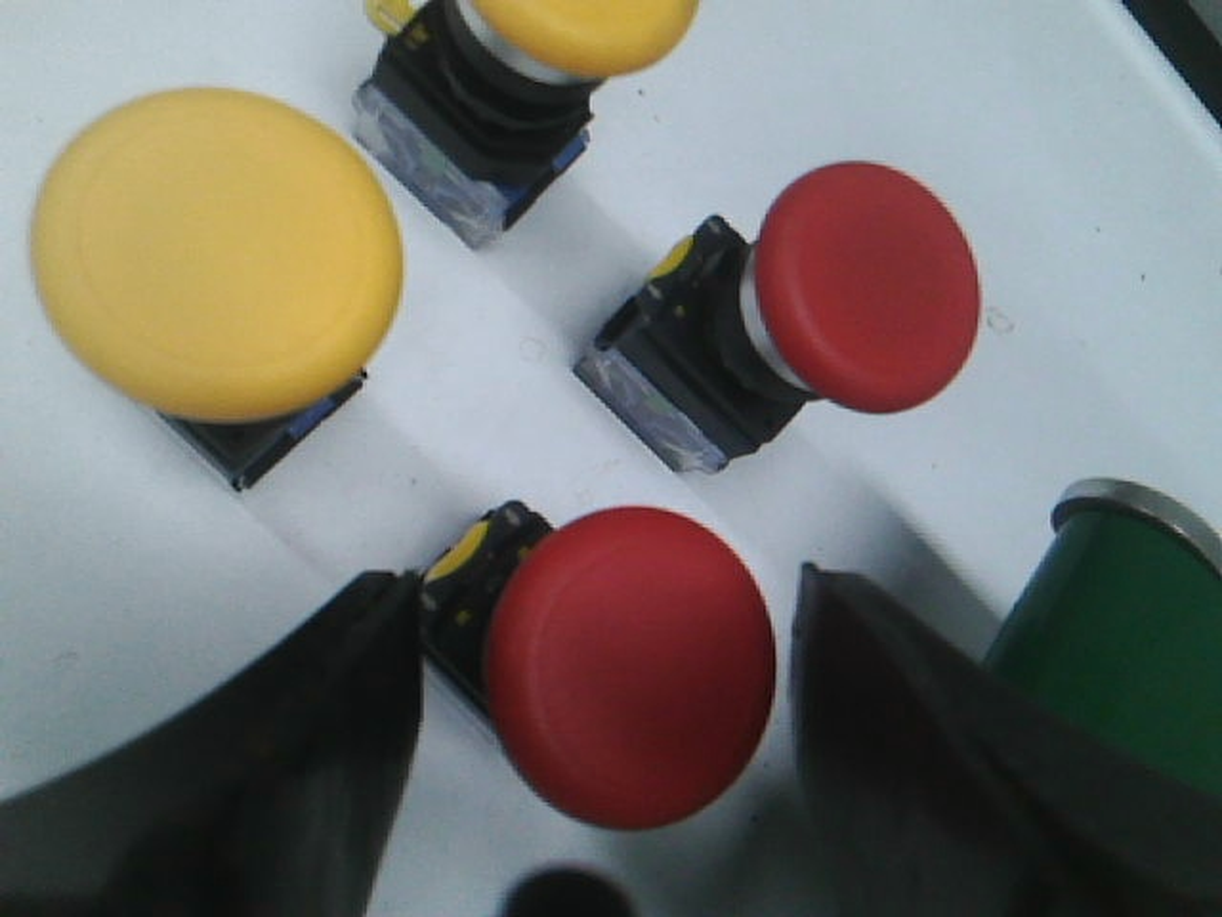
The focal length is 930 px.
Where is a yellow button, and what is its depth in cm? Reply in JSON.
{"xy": [218, 253], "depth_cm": 10.2}
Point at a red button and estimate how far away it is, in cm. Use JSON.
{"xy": [631, 639], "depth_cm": 11.3}
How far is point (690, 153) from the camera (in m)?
0.218
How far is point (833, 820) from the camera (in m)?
0.104
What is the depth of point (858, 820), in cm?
9.8
